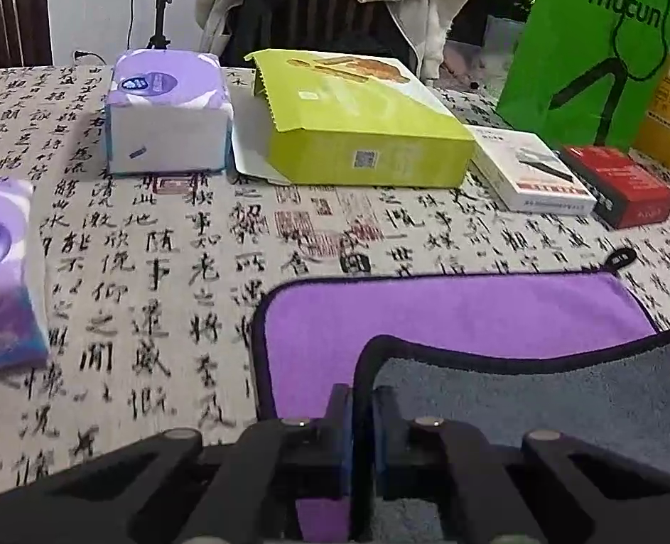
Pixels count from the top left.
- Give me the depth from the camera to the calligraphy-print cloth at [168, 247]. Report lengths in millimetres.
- 337mm.
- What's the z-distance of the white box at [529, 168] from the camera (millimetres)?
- 472mm.
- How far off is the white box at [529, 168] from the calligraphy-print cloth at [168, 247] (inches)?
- 13.1in.
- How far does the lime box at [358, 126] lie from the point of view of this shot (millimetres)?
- 406mm.
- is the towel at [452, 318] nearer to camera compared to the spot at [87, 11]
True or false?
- True.
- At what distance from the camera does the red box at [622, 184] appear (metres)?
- 0.465m.
